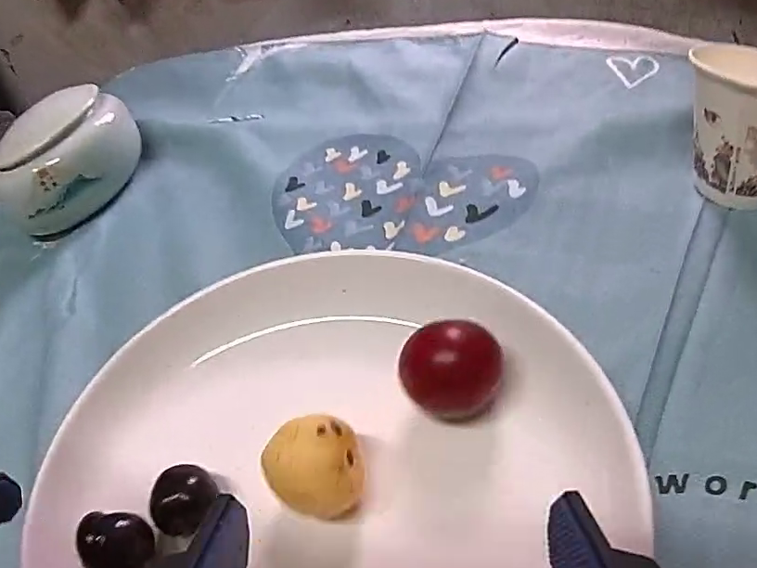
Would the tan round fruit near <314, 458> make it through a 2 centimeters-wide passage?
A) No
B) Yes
A
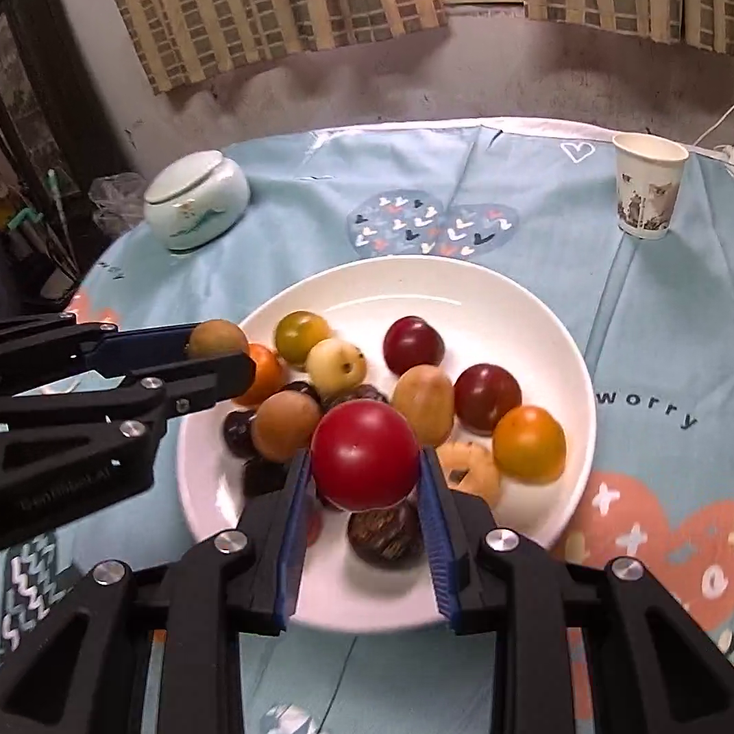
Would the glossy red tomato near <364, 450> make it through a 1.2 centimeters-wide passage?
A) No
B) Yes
A
